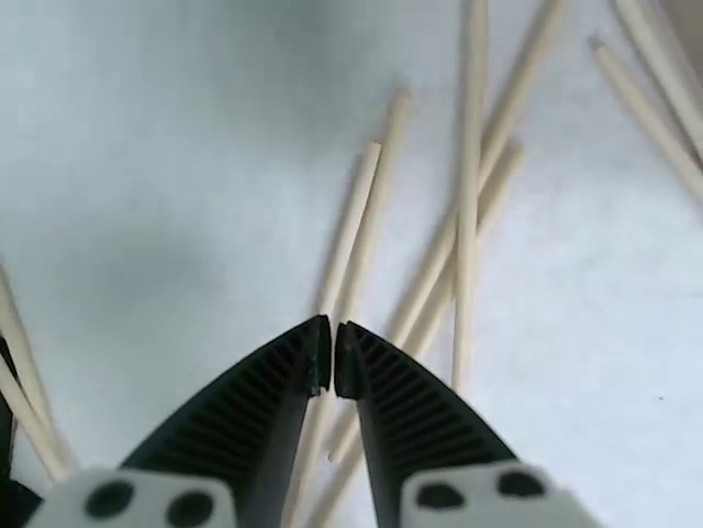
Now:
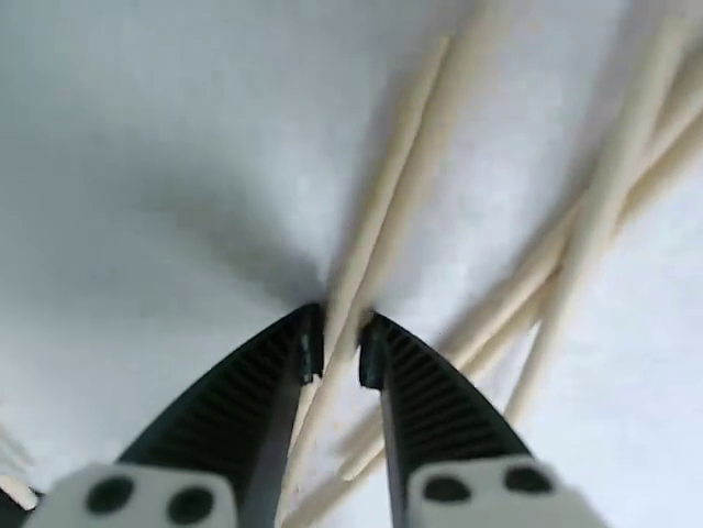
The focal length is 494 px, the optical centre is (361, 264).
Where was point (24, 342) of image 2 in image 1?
[98, 371]
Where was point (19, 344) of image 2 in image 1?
[94, 374]
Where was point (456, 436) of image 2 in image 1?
on the gripper
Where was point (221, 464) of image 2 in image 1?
on the gripper
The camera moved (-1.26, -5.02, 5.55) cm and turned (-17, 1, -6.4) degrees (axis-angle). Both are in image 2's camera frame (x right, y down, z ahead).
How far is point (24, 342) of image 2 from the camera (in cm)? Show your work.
Match in image 1: (98, 371)
Lens distortion: small
Corrected for the turn = (98, 371) rotated by (17, -1, 6.4) degrees = (88, 193)
Disparity in y = 193 - 342 = -149 px
Pixels from centre = 193 - 264 = -71 px
Depth = (focal length * move down - pixels from centre * move ahead) / disparity = (494 * (-5.02) - (-71) * 5.55) / (-149) = (-2479.88 - (-394.05)) / (-149) = -2085.83 / (-149) = 14.0 cm
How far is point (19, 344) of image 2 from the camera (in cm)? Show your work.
Match in image 1: (94, 374)
Lens distortion: small
Corrected for the turn = (94, 374) rotated by (17, -1, 6.4) degrees = (84, 195)
Disparity in y = 195 - 344 = -149 px
Pixels from centre = 195 - 264 = -69 px
Depth = (focal length * move down - pixels from centre * move ahead) / disparity = (494 * (-5.02) - (-69) * 5.55) / (-149) = (-2479.88 - (-382.95)) / (-149) = -2096.93 / (-149) = 14.1 cm
